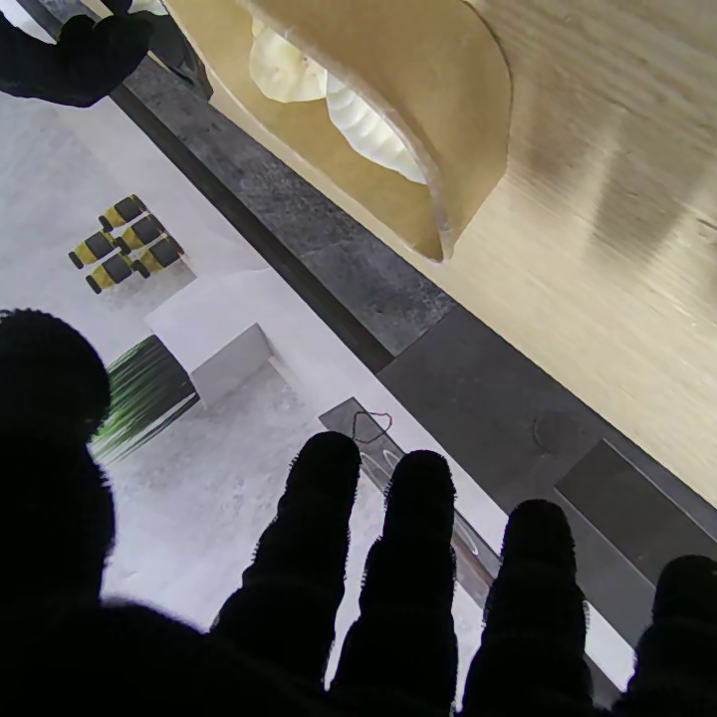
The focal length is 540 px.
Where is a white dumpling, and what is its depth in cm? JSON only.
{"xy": [288, 76], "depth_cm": 25.2}
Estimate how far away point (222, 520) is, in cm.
45.7
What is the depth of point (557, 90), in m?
0.169
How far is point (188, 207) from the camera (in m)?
0.576
